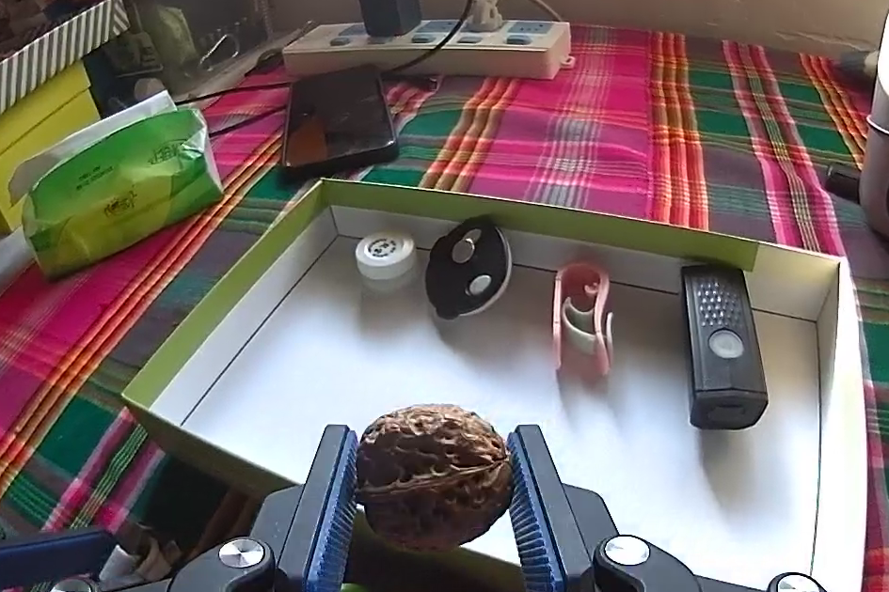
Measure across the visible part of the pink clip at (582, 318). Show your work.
True size: about 2.3 cm
Edge pixels: (553, 318), (611, 318)
Size in the image = 611 - 553 = 58 px
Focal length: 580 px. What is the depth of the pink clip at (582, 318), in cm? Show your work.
Depth = focal length * true size / size in the image = 580 * 2.3 / 58 = 23.0 cm
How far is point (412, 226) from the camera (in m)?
0.273
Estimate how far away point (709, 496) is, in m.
0.166
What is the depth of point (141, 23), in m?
0.501
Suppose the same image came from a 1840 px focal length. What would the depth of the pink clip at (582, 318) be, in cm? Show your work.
Depth = focal length * true size / size in the image = 1840 * 2.3 / 58 = 73.0 cm
